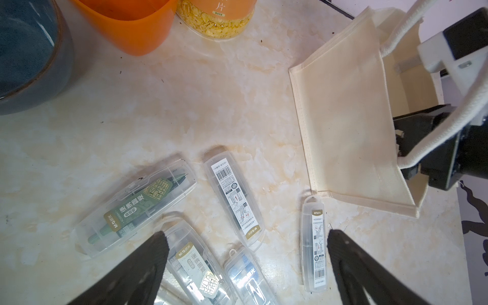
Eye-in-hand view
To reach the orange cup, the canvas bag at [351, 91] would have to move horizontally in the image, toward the left.
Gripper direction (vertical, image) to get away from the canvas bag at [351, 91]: down.
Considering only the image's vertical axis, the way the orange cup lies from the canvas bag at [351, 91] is up.
